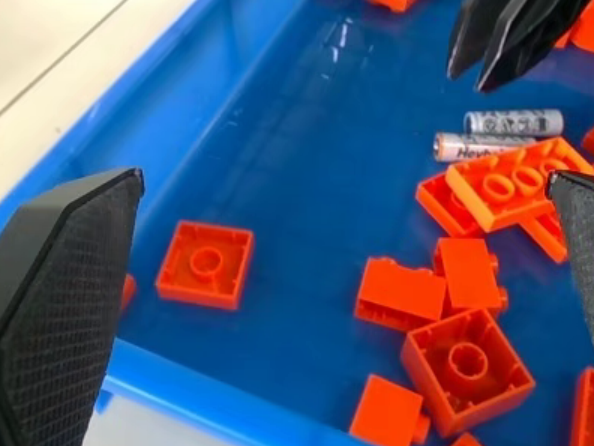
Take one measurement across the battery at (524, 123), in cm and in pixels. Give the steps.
Real size ≈ 4.6 cm
Endpoints: (464, 123), (563, 123)
Size in the image = 563 - 464 = 99 px
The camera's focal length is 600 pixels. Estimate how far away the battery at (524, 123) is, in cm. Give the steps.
Depth = focal length * real size / size in the image = 600 * 4.6 / 99 = 27.9 cm
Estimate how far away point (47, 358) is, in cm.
6.5
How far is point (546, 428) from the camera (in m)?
0.185
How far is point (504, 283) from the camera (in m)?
0.225
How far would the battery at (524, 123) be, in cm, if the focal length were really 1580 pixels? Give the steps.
Depth = focal length * real size / size in the image = 1580 * 4.6 / 99 = 73.4 cm
